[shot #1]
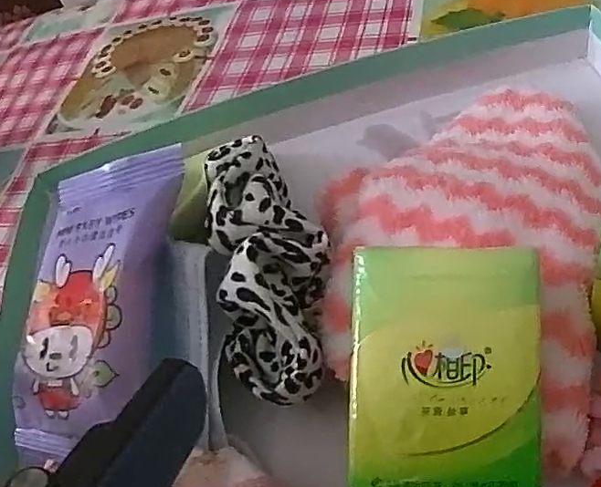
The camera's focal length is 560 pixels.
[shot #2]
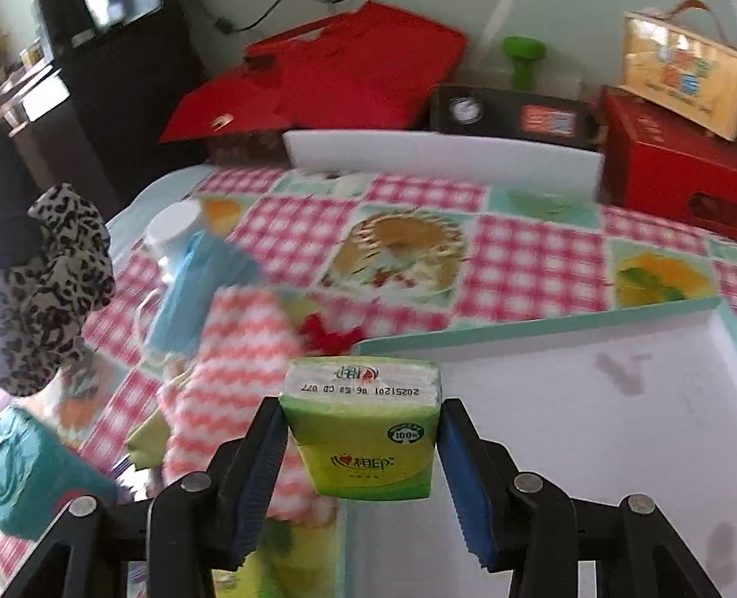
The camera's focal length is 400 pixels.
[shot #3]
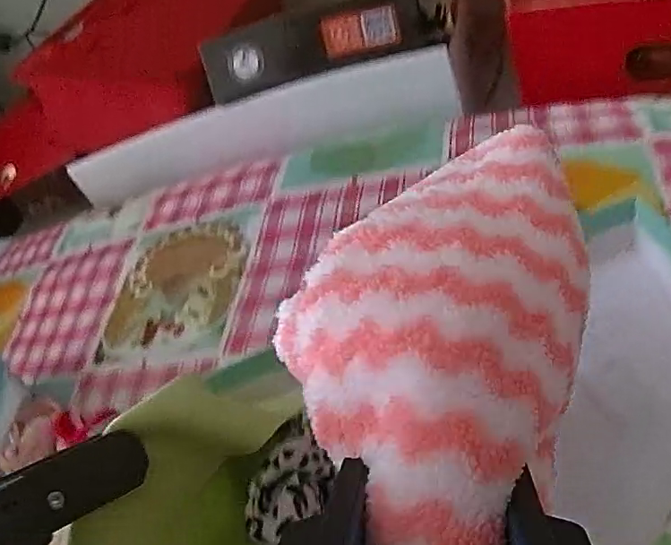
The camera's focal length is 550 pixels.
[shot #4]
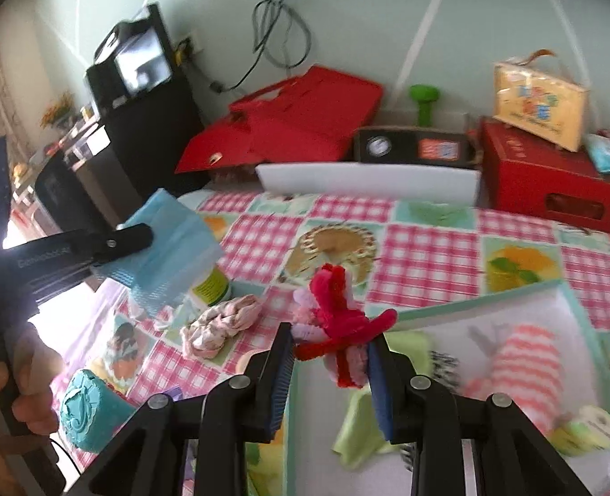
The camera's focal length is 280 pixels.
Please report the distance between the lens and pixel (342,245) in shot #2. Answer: 369 mm
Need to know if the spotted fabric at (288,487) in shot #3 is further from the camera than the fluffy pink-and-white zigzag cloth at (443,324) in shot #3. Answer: yes
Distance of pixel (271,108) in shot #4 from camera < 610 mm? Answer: yes
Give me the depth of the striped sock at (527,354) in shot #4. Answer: 166 mm
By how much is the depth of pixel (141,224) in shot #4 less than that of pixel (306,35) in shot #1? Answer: 147 mm
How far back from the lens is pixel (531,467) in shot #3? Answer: 101 mm
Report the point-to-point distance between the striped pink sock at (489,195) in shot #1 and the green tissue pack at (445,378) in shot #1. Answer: 66 mm
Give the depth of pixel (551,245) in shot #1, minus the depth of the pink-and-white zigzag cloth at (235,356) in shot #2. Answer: -99 mm
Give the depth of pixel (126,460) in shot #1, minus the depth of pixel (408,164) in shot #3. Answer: -266 mm
